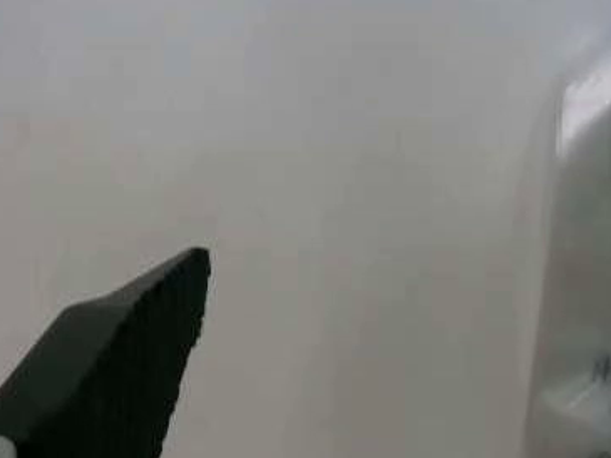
The range from the camera to pixel (126,234) is 20.8 inches.
The range from the camera to pixel (230,283) is 20.2 inches.
The camera is separated from pixel (255,221) by 19.6 inches.
